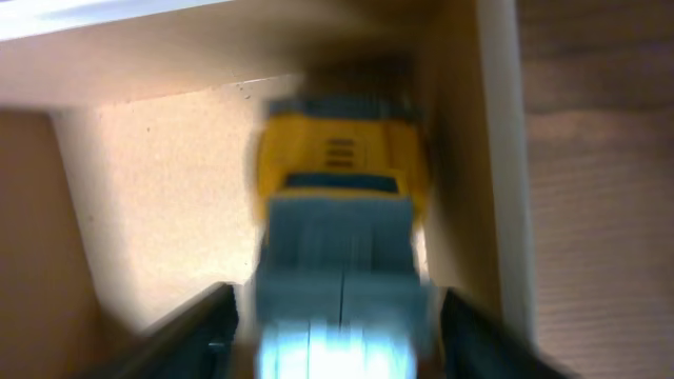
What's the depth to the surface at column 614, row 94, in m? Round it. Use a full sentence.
The distance between the lens and the surface at column 614, row 94 is 0.16 m.
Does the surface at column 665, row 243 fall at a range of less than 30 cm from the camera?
Yep.
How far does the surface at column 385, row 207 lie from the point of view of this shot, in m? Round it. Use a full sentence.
In camera coordinates, the surface at column 385, row 207 has a depth of 0.08 m.
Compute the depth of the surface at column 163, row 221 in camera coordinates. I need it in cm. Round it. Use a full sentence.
The camera sees the surface at column 163, row 221 at a depth of 18 cm.
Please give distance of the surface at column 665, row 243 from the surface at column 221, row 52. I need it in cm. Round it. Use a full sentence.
Measured in 3D, the distance from the surface at column 665, row 243 to the surface at column 221, row 52 is 23 cm.
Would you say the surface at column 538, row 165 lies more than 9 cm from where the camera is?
Yep.
